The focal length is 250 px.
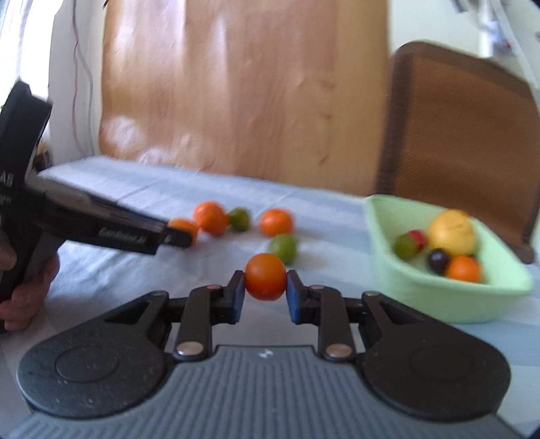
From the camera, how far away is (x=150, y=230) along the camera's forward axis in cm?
14.4

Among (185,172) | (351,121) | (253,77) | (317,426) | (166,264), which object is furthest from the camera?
(185,172)

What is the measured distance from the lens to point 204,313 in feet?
0.253

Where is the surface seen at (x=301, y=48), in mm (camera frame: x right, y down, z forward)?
(68, -294, 367)

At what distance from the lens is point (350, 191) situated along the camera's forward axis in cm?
44.1

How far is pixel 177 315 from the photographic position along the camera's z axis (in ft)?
0.285

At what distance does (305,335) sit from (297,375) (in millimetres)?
128

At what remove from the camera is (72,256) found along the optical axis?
0.211 meters

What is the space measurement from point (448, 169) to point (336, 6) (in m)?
0.339

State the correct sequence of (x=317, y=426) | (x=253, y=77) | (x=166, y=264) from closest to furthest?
(x=317, y=426), (x=166, y=264), (x=253, y=77)

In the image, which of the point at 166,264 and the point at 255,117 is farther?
the point at 255,117

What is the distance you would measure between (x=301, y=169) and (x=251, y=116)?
0.140m

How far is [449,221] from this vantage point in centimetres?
22.7

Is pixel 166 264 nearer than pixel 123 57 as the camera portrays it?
Yes

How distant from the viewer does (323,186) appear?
0.458 metres

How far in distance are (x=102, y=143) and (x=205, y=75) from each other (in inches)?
16.60

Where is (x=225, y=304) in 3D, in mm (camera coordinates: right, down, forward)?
(-15, 35, 96)

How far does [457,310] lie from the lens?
14.6cm

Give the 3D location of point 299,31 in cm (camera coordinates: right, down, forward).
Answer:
(6.4, -32.8, 35.4)

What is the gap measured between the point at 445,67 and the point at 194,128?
504mm

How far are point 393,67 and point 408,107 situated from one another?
0.225ft

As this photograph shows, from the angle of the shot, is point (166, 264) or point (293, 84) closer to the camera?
point (166, 264)

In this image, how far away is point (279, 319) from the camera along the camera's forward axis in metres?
0.175
